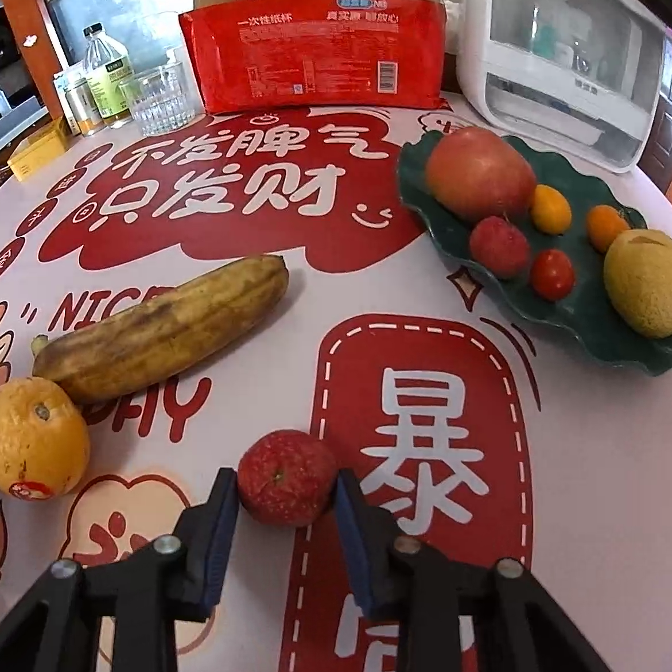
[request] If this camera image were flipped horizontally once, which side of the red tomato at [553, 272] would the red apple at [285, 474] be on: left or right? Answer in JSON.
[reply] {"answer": "right"}
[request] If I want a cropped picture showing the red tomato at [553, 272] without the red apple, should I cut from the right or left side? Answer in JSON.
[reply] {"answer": "left"}
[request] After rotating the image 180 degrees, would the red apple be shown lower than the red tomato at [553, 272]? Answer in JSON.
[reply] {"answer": "no"}
